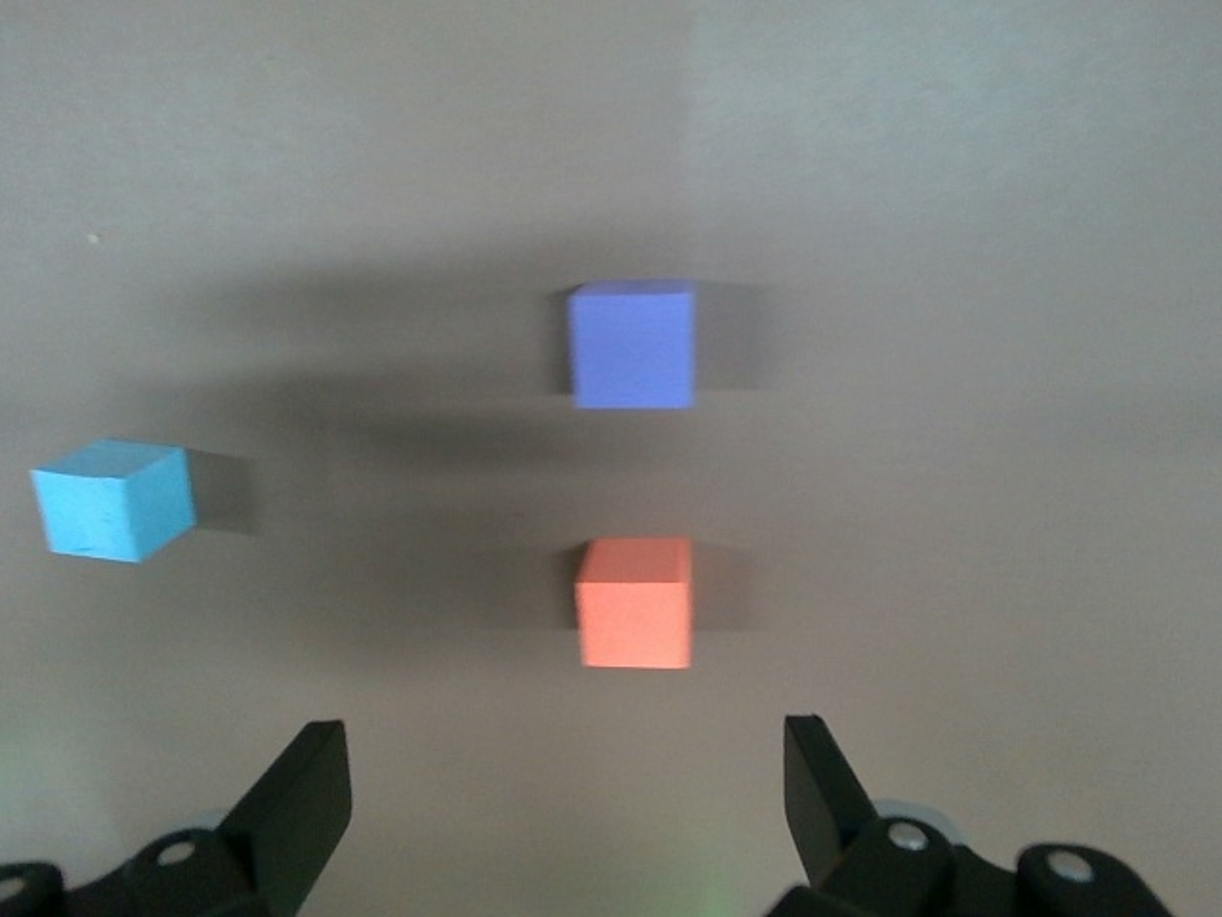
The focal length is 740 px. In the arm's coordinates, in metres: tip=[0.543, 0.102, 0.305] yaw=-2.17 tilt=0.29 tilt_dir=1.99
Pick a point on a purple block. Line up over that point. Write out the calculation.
Purple block: pixel (634, 344)
Going straight down, the gripper lands at: (661, 409)
Error right in the image ~ -0.013 m
Error up in the image ~ 0.035 m
Image right, in the arm's axes = (cos(yaw), sin(yaw)) = (cos(-2.17), sin(-2.17)) = (-0.564, -0.826)
Image up, in the arm's axes = (-sin(yaw), cos(yaw)) = (0.826, -0.564)
Move = error right * image right + error up * image up = -0.013 * (-0.564, -0.826) + 0.035 * (0.826, -0.564) = (0.036, -0.009) m
Target = tip + move = (0.543, 0.102) + (0.036, -0.009) = (0.579, 0.093) m
Length of the move = sqrt(0.036**2 + (-0.009)**2) = 0.037 m
Lined up before the move (within 0.02 m)? 0.037 >= 0.02, so no
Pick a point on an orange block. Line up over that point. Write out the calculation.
Orange block: pixel (634, 604)
Going straight down, the gripper lands at: (661, 409)
Error right in the image ~ -0.014 m
Error up in the image ~ -0.121 m
Image right, in the arm's axes = (cos(yaw), sin(yaw)) = (cos(-2.17), sin(-2.17)) = (-0.564, -0.826)
Image up, in the arm's axes = (-sin(yaw), cos(yaw)) = (0.826, -0.564)
Move = error right * image right + error up * image up = -0.014 * (-0.564, -0.826) + (-0.121) * (0.826, -0.564) = (-0.092, 0.080) m
Target = tip + move = (0.543, 0.102) + (-0.092, 0.080) = (0.451, 0.182) m
Length of the move = sqrt((-0.092)**2 + 0.080**2) = 0.122 m
Lined up before the move (within 0.02 m)? 0.122 >= 0.02, so no
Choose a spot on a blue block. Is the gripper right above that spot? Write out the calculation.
Blue block: pixel (117, 499)
Going straight down, the gripper lands at: (661, 409)
Error right in the image ~ -0.340 m
Error up in the image ~ -0.066 m
Image right, in the arm's axes = (cos(yaw), sin(yaw)) = (cos(-2.17), sin(-2.17)) = (-0.564, -0.826)
Image up, in the arm's axes = (-sin(yaw), cos(yaw)) = (0.826, -0.564)
Move = error right * image right + error up * image up = -0.340 * (-0.564, -0.826) + (-0.066) * (0.826, -0.564) = (0.137, 0.318) m
Target = tip + move = (0.543, 0.102) + (0.137, 0.318) = (0.680, 0.420) m
Length of the move = sqrt(0.137**2 + 0.318**2) = 0.346 m
Lined up (within 0.02 m)? 0.346 >= 0.02, so no
